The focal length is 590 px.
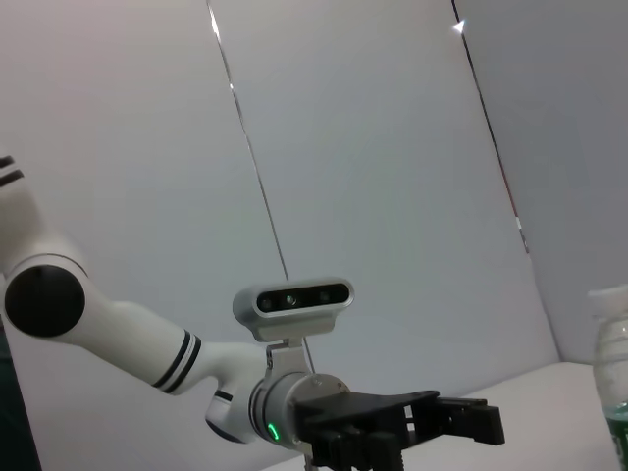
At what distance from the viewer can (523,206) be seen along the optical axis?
3.229 feet

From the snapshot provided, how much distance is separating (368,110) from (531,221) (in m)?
0.323

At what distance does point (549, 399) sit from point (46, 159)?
2.570 feet

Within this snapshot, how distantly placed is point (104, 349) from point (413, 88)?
0.672 meters

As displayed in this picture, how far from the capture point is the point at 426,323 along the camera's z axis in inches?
37.90

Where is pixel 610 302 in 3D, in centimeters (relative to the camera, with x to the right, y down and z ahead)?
(22.4, 5.1, 46.3)

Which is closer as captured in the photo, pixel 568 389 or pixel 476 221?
pixel 568 389

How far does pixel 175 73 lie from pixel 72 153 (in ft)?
0.641

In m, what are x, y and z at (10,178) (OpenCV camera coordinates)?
(-0.267, -0.051, 0.516)

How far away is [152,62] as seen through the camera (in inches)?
35.88

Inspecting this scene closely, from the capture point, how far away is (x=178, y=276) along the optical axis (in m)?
0.888

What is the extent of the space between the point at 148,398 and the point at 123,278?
178 mm

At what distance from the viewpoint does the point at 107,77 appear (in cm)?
89.4

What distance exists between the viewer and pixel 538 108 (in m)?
0.883

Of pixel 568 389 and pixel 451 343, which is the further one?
pixel 451 343

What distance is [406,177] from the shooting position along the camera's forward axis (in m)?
0.978

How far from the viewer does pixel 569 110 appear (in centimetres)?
82.2

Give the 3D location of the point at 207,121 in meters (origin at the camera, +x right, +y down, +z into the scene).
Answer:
(-0.175, -0.179, 0.920)

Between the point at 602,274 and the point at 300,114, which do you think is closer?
the point at 602,274

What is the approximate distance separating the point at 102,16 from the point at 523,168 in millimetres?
691

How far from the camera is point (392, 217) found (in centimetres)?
96.7
